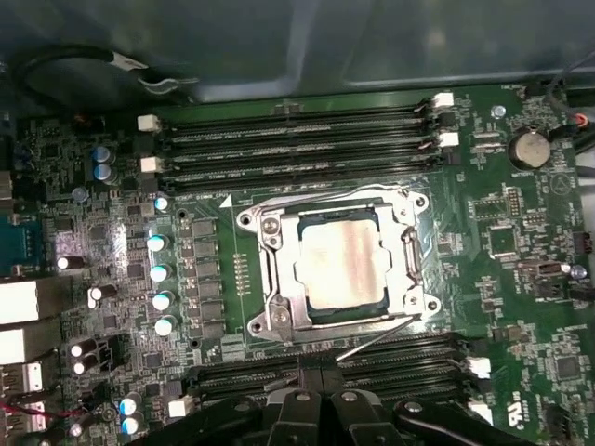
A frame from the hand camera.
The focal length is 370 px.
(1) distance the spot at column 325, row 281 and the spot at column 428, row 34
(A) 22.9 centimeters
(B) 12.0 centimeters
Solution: (B) 12.0 centimeters
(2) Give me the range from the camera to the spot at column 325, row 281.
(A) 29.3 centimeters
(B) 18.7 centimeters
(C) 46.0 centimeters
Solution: (B) 18.7 centimeters
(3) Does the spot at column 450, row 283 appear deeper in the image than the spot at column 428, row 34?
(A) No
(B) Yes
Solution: (B) Yes
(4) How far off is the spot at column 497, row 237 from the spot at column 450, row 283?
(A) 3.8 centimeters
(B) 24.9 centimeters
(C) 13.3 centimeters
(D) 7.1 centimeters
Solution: (A) 3.8 centimeters
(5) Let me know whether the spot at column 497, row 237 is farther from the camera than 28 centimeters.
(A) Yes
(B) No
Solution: (B) No
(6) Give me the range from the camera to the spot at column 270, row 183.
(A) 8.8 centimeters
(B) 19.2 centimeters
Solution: (B) 19.2 centimeters
